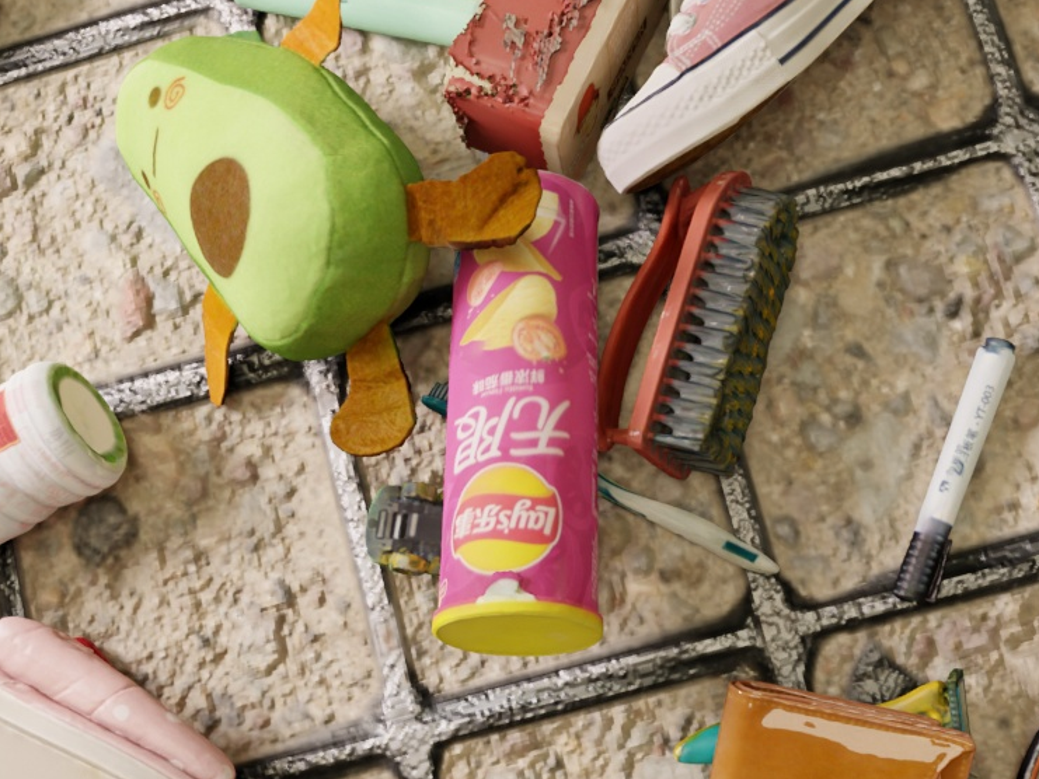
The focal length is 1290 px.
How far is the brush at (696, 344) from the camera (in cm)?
59.9
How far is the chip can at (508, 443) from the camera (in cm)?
57.2
